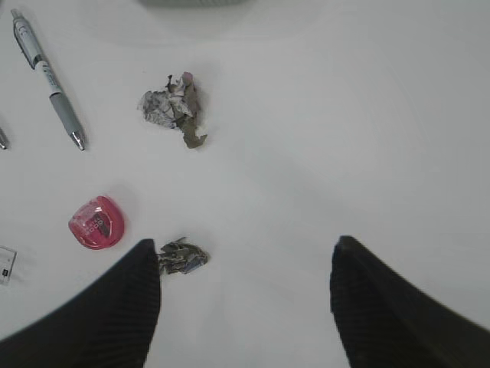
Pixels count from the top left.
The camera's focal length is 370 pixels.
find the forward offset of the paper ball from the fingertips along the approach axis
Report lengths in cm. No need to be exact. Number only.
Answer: 15
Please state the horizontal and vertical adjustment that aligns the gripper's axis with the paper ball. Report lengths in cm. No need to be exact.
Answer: 5 left, 11 down
